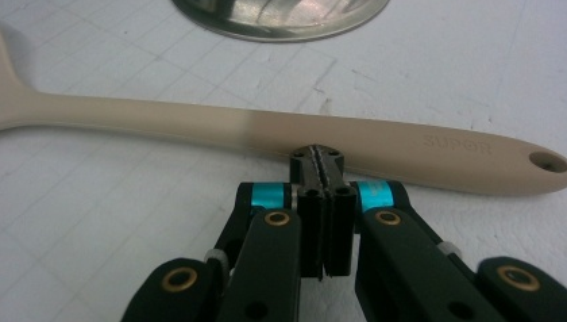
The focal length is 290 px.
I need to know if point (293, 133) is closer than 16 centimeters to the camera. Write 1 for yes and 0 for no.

1

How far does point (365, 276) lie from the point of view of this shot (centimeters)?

Depth: 6.8 centimeters.

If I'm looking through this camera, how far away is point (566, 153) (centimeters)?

I'd estimate 12.0 centimeters.

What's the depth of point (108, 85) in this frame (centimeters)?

The camera is 13.8 centimeters from point (108, 85).

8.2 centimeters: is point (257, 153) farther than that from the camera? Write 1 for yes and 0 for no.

1

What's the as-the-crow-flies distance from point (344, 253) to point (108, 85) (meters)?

Somewhere around 0.131 meters.

